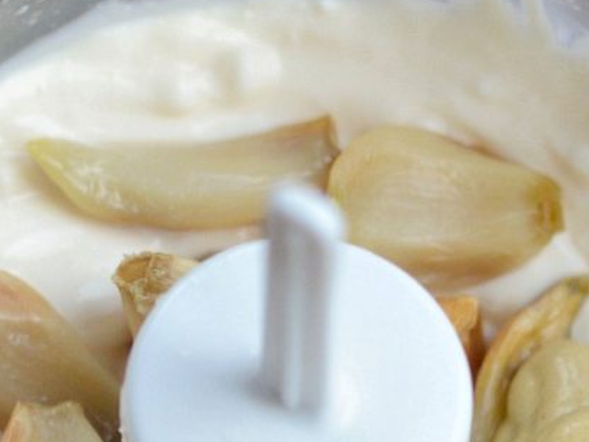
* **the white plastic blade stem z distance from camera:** 33.0 centimetres
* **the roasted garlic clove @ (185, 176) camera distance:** 38.7 centimetres
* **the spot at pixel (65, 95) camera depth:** 39.4 centimetres
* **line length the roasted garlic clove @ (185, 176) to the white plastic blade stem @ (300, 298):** 6.1 centimetres
